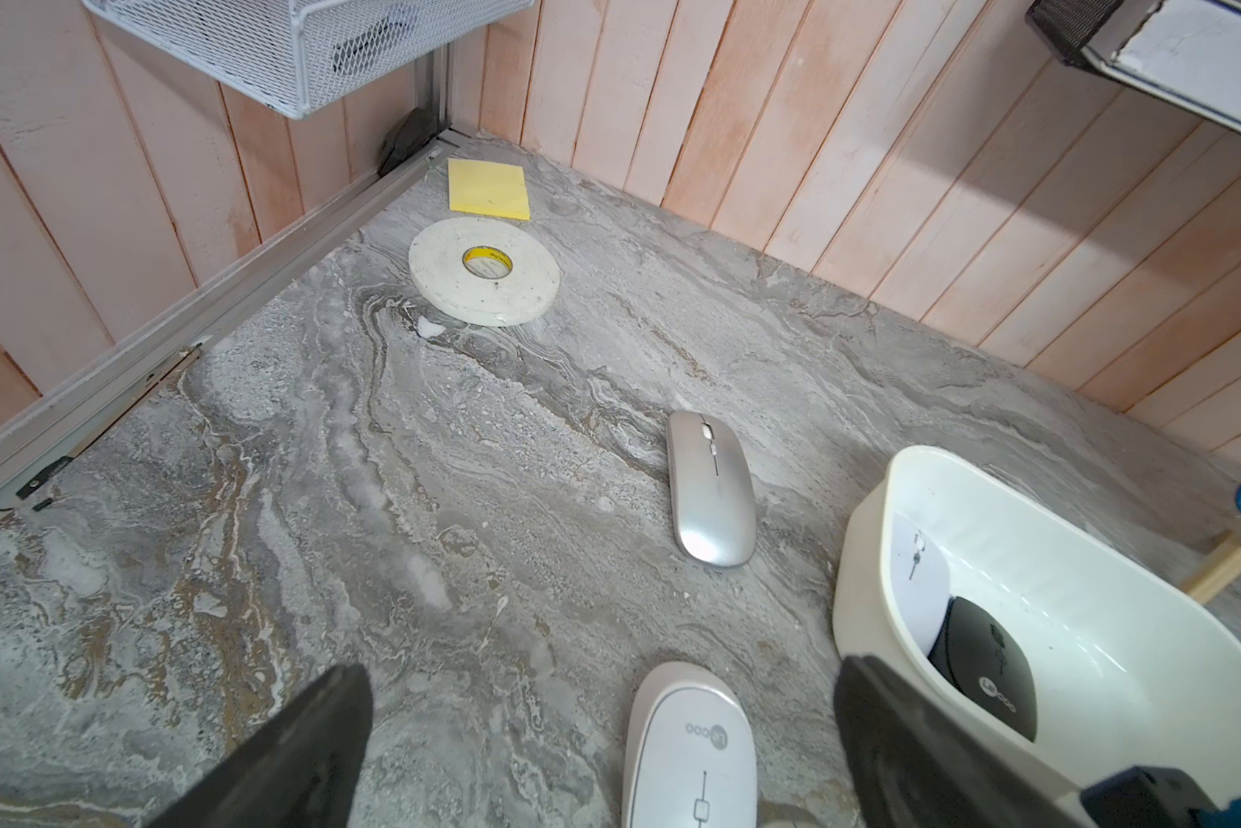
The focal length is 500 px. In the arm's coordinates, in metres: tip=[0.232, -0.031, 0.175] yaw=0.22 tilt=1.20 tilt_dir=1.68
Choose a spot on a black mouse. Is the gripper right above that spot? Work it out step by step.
Black mouse: pixel (988, 664)
Where the gripper would land: (503, 778)
Error right in the picture: about 0.261 m
Error up in the picture: about 0.051 m
Picture right, in the arm's axes = (cos(yaw), sin(yaw)) = (cos(0.22), sin(0.22)) = (0.976, 0.218)
Picture up, in the arm's axes = (-sin(yaw), cos(yaw)) = (-0.218, 0.976)
Move = error right * picture right + error up * picture up = 0.261 * (0.976, 0.218) + 0.051 * (-0.218, 0.976) = (0.244, 0.107) m
Target = tip + move = (0.232, -0.031) + (0.244, 0.107) = (0.476, 0.076) m
Length of the move = sqrt(0.244^2 + 0.107^2) = 0.266 m
Lined up (within 0.02 m)? 0.266 >= 0.02, so no
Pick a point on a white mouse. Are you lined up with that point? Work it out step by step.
White mouse: pixel (920, 564)
Where the gripper would land: (503, 778)
Error right in the picture: about 0.245 m
Error up in the picture: about 0.105 m
Picture right, in the arm's axes = (cos(yaw), sin(yaw)) = (cos(0.22), sin(0.22)) = (0.976, 0.218)
Picture up, in the arm's axes = (-sin(yaw), cos(yaw)) = (-0.218, 0.976)
Move = error right * picture right + error up * picture up = 0.245 * (0.976, 0.218) + 0.105 * (-0.218, 0.976) = (0.216, 0.156) m
Target = tip + move = (0.232, -0.031) + (0.216, 0.156) = (0.448, 0.125) m
Length of the move = sqrt(0.216^2 + 0.156^2) = 0.266 m
Lined up (within 0.02 m)? 0.266 >= 0.02, so no
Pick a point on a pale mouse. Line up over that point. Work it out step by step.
Pale mouse: pixel (690, 748)
Where the gripper would land: (503, 778)
Error right in the picture: about 0.077 m
Error up in the picture: about 0.009 m
Picture right, in the arm's axes = (cos(yaw), sin(yaw)) = (cos(0.22), sin(0.22)) = (0.976, 0.218)
Picture up, in the arm's axes = (-sin(yaw), cos(yaw)) = (-0.218, 0.976)
Move = error right * picture right + error up * picture up = 0.077 * (0.976, 0.218) + 0.009 * (-0.218, 0.976) = (0.073, 0.026) m
Target = tip + move = (0.232, -0.031) + (0.073, 0.026) = (0.305, -0.005) m
Length of the move = sqrt(0.073^2 + 0.026^2) = 0.077 m
Already lined up (within 0.02 m)? 0.077 >= 0.02, so no
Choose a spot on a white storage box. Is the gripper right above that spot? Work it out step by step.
White storage box: pixel (859, 556)
Where the gripper would land: (503, 778)
Error right in the picture: about 0.190 m
Error up in the picture: about 0.100 m
Picture right, in the arm's axes = (cos(yaw), sin(yaw)) = (cos(0.22), sin(0.22)) = (0.976, 0.218)
Picture up, in the arm's axes = (-sin(yaw), cos(yaw)) = (-0.218, 0.976)
Move = error right * picture right + error up * picture up = 0.190 * (0.976, 0.218) + 0.100 * (-0.218, 0.976) = (0.164, 0.139) m
Target = tip + move = (0.232, -0.031) + (0.164, 0.139) = (0.396, 0.108) m
Length of the move = sqrt(0.164^2 + 0.139^2) = 0.215 m
Lined up (within 0.02 m)? 0.215 >= 0.02, so no
